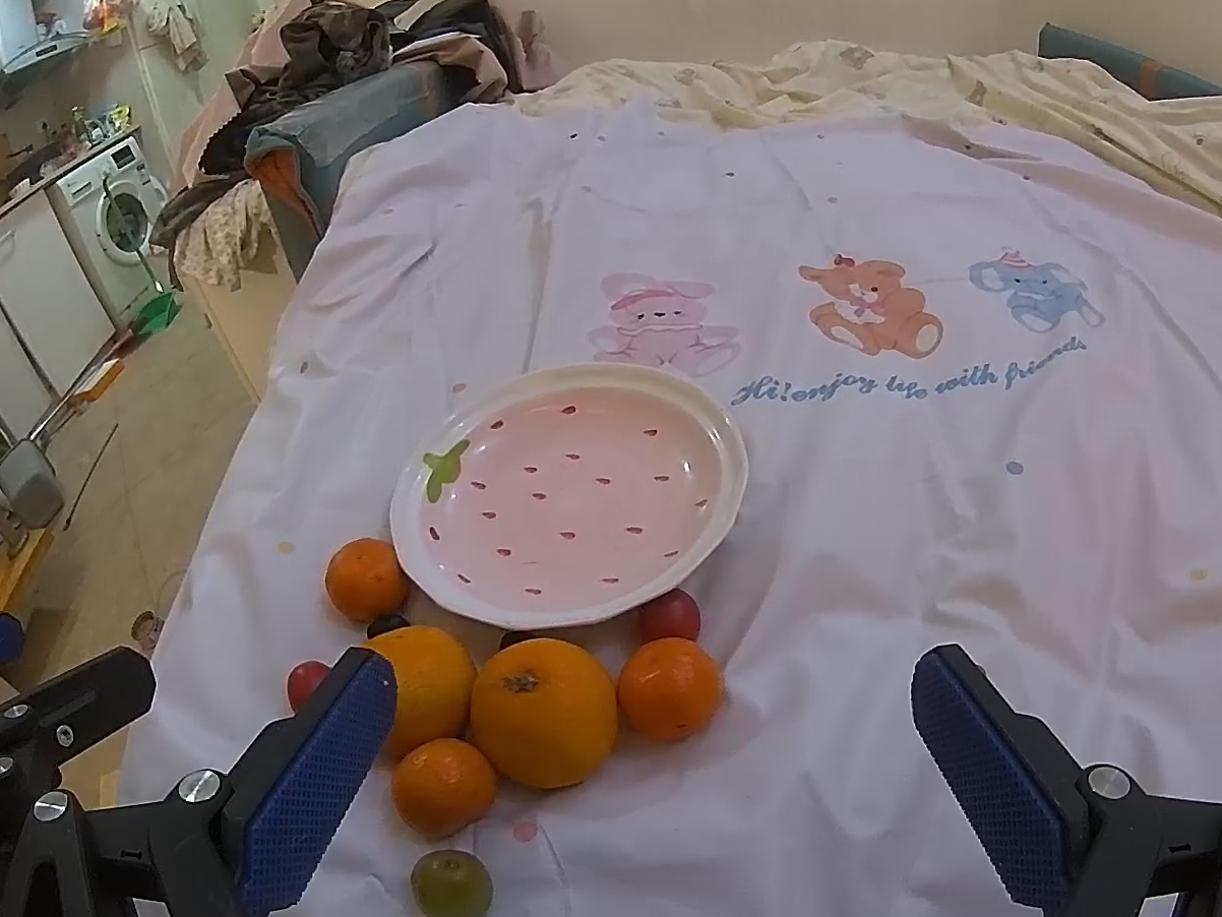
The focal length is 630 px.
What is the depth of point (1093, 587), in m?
0.260
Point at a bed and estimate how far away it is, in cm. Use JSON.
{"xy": [986, 531], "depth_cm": 29.8}
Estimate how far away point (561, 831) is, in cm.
21.1
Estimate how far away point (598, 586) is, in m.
0.310
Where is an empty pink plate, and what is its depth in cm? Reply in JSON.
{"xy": [727, 448], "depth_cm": 35.1}
